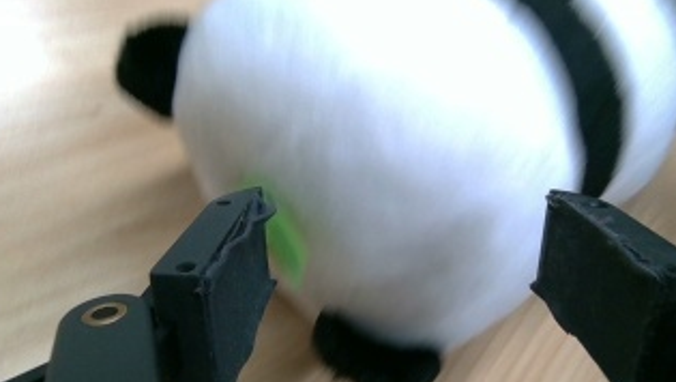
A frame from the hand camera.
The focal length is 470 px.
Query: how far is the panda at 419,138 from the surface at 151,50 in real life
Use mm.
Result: 90 millimeters
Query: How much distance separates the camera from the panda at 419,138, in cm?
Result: 11.6 centimeters
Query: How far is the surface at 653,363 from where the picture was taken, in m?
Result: 0.067 meters
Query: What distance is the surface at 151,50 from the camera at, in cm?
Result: 14.9 centimeters
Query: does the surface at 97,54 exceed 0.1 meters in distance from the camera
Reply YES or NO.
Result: YES
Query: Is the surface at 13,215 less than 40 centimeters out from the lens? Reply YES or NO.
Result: YES
